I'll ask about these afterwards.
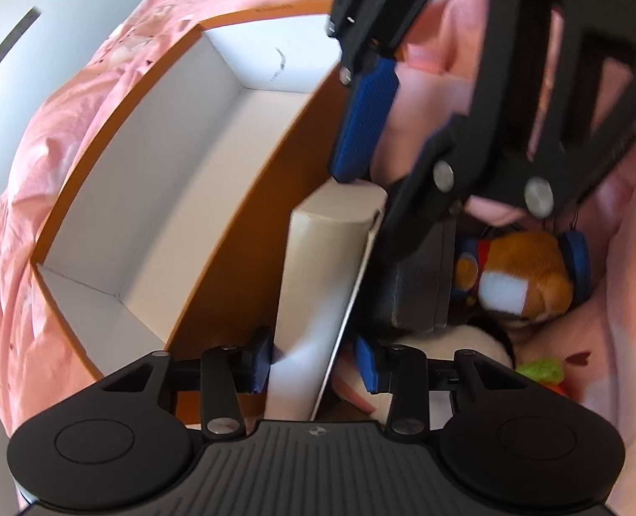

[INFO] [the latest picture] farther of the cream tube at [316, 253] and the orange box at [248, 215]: the orange box
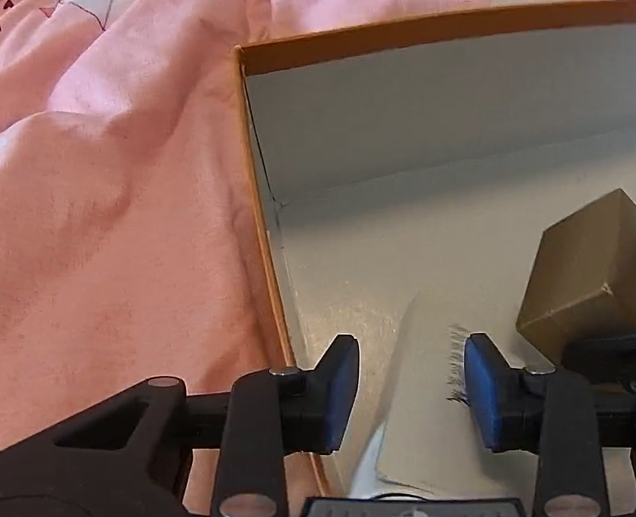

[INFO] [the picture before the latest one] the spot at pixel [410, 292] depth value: 5.3 inches
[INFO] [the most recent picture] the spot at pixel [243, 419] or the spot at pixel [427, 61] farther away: the spot at pixel [427, 61]
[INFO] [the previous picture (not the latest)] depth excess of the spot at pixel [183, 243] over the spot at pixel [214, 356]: 7.5 inches
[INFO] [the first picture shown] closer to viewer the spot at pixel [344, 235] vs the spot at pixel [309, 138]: the spot at pixel [344, 235]
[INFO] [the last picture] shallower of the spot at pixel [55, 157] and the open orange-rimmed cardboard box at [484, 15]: the open orange-rimmed cardboard box at [484, 15]
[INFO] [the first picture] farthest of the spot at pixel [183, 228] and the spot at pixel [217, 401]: the spot at pixel [183, 228]
